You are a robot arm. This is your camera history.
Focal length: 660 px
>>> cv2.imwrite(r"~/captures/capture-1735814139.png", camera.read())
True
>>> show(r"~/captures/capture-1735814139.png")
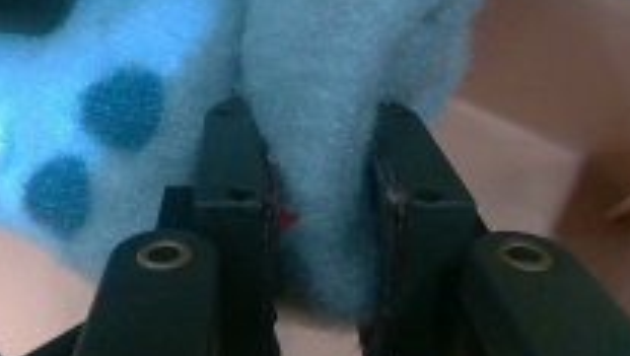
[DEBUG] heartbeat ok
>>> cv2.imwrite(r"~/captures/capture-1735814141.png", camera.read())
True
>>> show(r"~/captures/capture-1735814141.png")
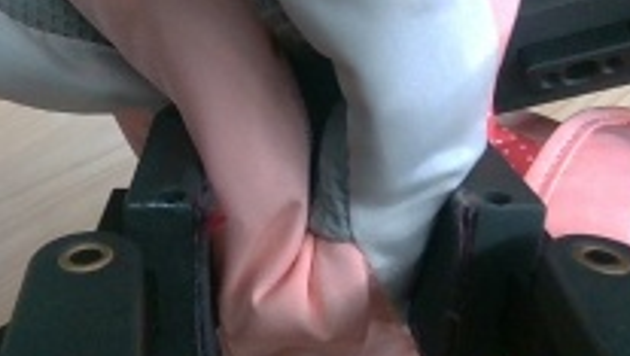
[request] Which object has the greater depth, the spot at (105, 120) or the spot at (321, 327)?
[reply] spot at (105, 120)
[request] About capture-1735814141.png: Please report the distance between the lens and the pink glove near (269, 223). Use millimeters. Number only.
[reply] 83
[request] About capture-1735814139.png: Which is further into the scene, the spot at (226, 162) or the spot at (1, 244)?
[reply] spot at (1, 244)
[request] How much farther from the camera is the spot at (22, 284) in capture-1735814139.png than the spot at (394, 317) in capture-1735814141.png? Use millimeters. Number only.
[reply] 106
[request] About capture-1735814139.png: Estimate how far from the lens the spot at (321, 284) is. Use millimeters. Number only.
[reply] 87
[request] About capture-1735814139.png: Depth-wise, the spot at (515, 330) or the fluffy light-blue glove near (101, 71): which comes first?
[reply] spot at (515, 330)
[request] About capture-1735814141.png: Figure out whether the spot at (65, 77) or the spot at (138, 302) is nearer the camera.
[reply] spot at (138, 302)
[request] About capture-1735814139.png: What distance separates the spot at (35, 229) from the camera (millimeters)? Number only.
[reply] 89
